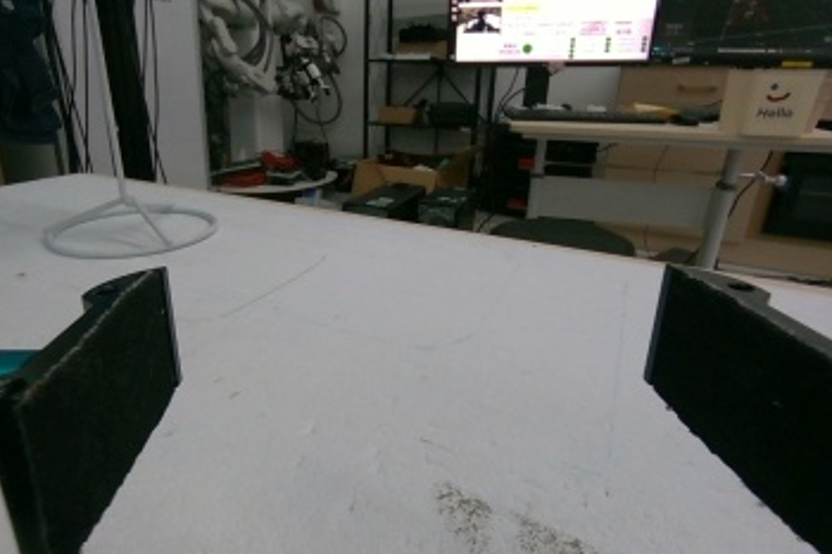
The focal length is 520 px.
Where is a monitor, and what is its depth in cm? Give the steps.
Position in the image: (519, 24)
Opposite edges: (450, 23), (652, 23)
Apparent size = 652 - 450 = 202 px
Real size ~ 58.4 cm
Distance from the camera = focal length * real size / apparent size = 520 * 58.4 / 202 = 150.3 cm
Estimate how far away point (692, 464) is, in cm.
18.9
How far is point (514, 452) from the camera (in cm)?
19.4
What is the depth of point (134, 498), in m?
0.171
